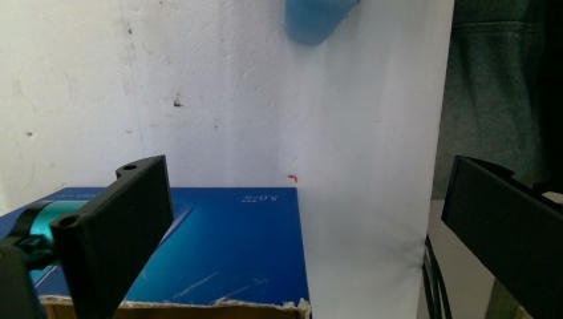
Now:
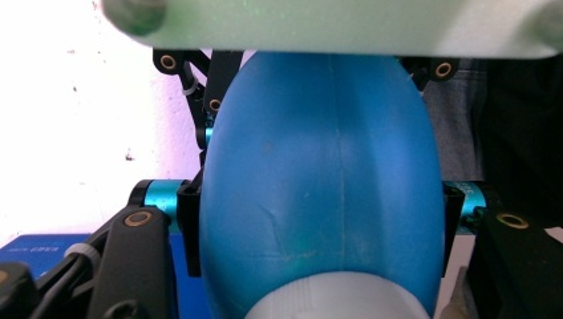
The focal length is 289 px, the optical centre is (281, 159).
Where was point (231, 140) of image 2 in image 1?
moved
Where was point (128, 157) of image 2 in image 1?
[176, 103]
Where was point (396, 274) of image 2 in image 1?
out of view
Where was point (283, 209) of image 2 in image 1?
out of view
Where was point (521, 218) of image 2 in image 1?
on the gripper
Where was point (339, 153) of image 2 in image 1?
out of view
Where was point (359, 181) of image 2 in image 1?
out of view
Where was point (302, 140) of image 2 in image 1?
out of view
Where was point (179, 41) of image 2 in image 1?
moved
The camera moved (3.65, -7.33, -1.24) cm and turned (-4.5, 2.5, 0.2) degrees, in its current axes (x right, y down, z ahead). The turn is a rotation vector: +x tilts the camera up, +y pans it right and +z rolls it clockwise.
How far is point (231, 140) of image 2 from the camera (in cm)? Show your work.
Same point in image 1: it moved, so can't triangulate
Estimated depth: about 5.7 cm
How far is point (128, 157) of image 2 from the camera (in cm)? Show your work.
Same point in image 1: (176, 103)
Lens distortion: small
With the camera's turn undone = (176, 103) rotated by (4.5, -2.5, -0.2) degrees = (159, 78)
Disparity in y = 78 - 157 = -79 px
Pixels from centre = 78 - 159 = -81 px
Depth = (focal length * move down - pixels from centre * move ahead) / disparity = (289 * (-7.33) - (-81) * (-1.24)) / (-79) = (-2118.37 - 100.44) / (-79) = -2218.81 / (-79) = 28.1 cm
